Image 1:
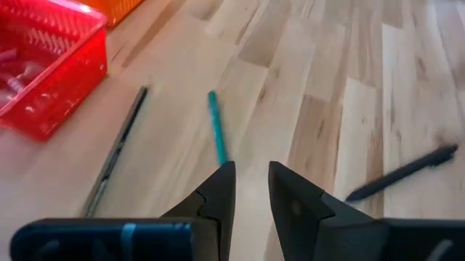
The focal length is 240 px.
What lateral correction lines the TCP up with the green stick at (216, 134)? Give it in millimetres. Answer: Left by 26 mm
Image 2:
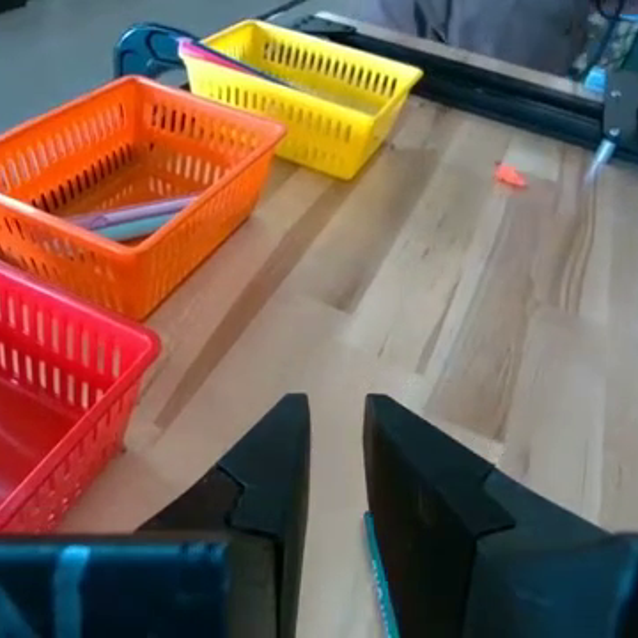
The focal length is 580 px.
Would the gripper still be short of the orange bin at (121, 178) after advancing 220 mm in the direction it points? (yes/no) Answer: Yes
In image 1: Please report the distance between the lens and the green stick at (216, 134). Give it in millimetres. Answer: 212 mm
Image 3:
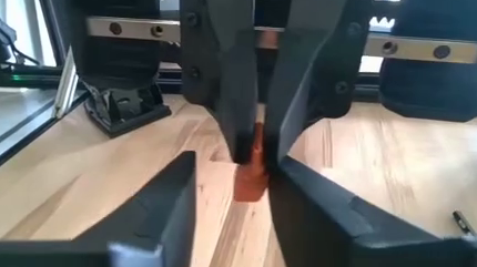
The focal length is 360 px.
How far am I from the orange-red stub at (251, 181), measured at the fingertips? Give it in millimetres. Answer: 7 mm
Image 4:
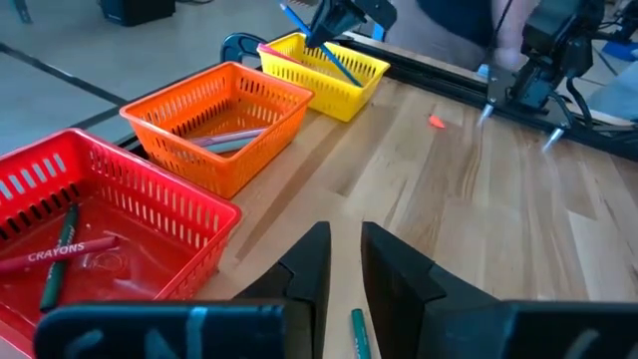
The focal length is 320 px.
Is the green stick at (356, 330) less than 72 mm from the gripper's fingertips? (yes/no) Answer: No
